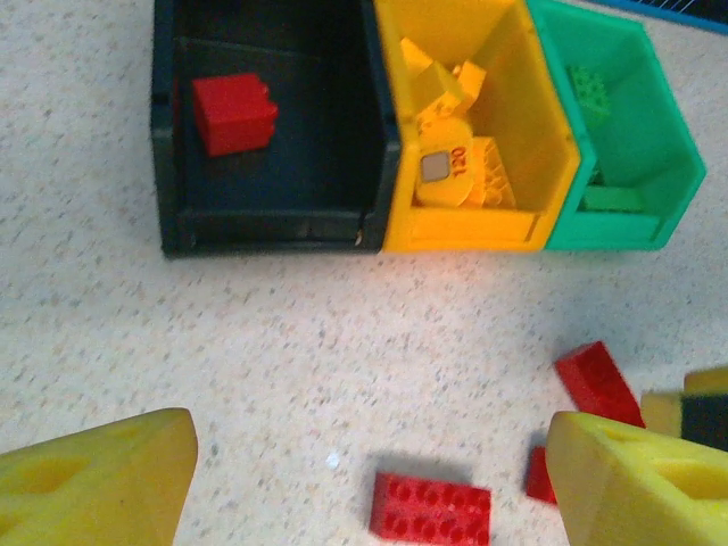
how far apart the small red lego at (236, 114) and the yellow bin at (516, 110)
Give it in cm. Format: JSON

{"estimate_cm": 19.2}

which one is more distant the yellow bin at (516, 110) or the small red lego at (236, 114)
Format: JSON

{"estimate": "yellow bin"}

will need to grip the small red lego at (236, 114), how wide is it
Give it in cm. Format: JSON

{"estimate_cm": 4.8}

